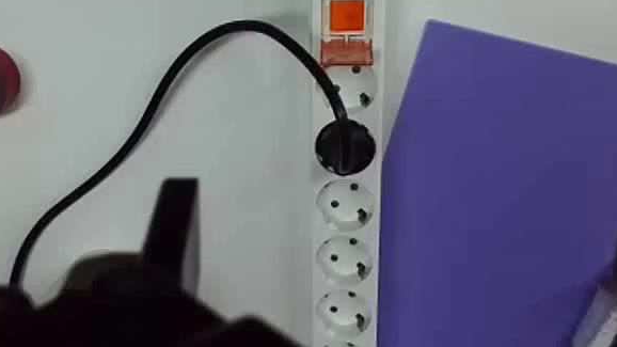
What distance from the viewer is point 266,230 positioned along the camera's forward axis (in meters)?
0.589

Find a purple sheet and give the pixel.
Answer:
(541, 161)

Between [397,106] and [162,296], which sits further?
[397,106]

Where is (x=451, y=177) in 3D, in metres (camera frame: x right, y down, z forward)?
(0.102, 0.003, 0.570)

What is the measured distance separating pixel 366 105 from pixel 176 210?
38.9 cm

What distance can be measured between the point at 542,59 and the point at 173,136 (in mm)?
263

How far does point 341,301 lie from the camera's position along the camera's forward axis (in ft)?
1.906

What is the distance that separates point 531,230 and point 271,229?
0.189 meters

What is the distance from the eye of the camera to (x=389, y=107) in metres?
0.551

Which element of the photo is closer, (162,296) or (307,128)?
(162,296)

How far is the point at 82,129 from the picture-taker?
0.564 meters

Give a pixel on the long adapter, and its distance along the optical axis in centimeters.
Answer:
(346, 234), 55.4 centimeters

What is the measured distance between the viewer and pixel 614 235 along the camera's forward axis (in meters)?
0.582

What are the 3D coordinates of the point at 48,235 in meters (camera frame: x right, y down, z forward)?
(-0.201, 0.048, 0.599)

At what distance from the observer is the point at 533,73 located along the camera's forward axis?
0.540 meters

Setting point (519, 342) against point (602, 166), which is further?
point (519, 342)

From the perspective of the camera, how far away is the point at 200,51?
1.771ft

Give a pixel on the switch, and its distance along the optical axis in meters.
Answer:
(348, 15), 0.490 meters

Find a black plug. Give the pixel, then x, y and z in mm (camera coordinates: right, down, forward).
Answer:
[346, 146], at (22, -16, 461)

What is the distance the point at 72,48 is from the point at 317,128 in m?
0.183

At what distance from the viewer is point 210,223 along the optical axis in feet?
1.934
